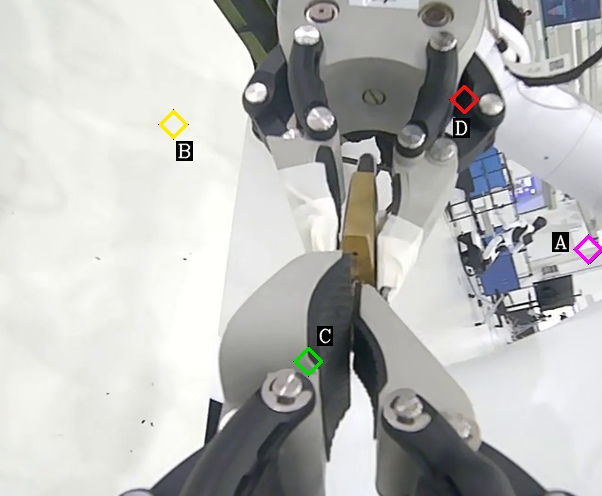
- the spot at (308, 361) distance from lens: 0.09m.
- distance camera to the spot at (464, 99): 0.15m.
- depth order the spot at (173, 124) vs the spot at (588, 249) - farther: The spot at (588, 249).
